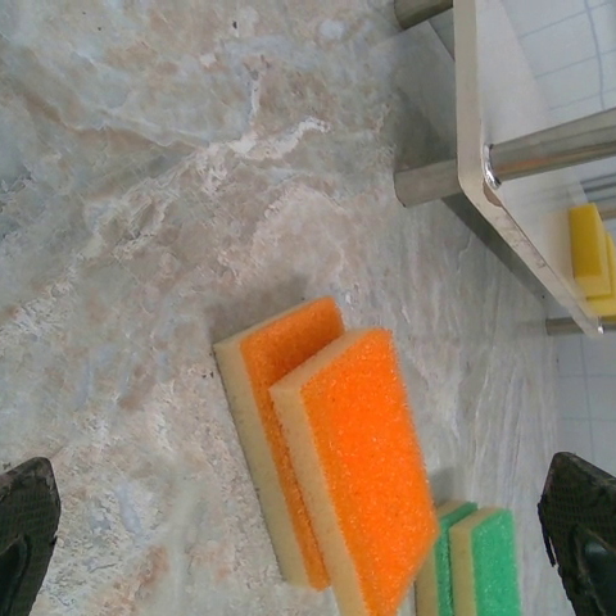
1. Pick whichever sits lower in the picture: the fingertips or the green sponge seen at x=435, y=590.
the green sponge seen at x=435, y=590
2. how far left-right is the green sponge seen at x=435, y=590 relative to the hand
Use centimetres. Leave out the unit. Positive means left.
-8.7
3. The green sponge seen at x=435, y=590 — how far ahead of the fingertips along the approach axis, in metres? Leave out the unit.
0.126
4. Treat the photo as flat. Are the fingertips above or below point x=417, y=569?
above
